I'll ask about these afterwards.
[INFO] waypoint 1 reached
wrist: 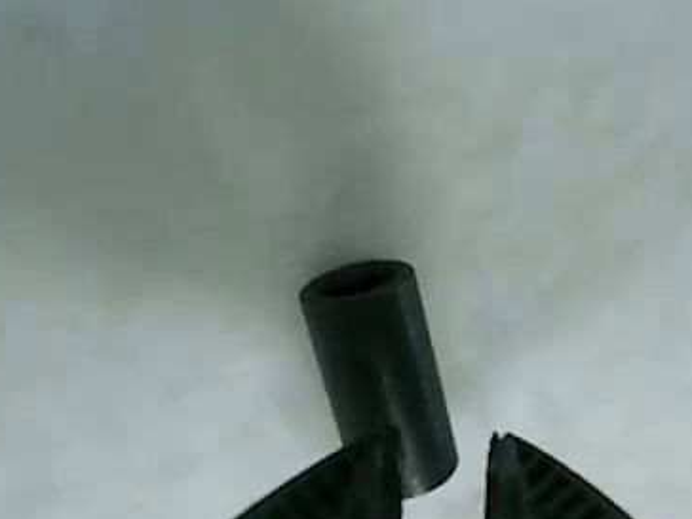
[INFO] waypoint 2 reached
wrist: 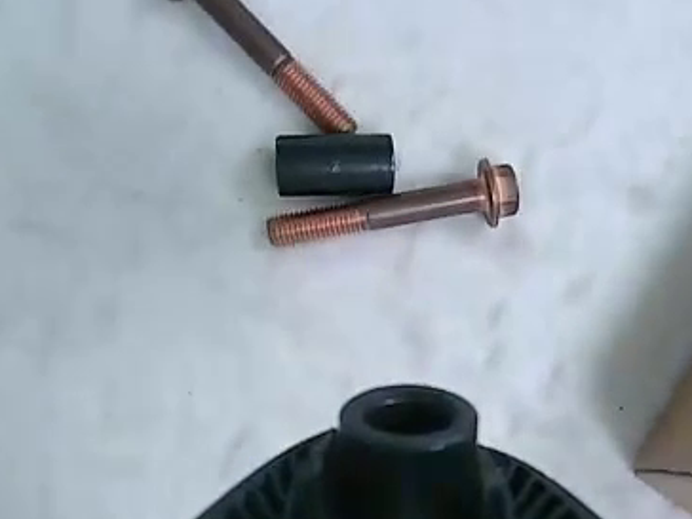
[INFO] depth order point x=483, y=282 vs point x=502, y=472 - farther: Point x=483, y=282
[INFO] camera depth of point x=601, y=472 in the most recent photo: 24.3 centimetres
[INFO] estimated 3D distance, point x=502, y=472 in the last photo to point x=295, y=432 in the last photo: 13.4 centimetres
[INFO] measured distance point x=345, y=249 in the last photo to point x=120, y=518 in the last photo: 9.9 centimetres
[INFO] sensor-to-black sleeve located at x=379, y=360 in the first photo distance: 13.0 centimetres
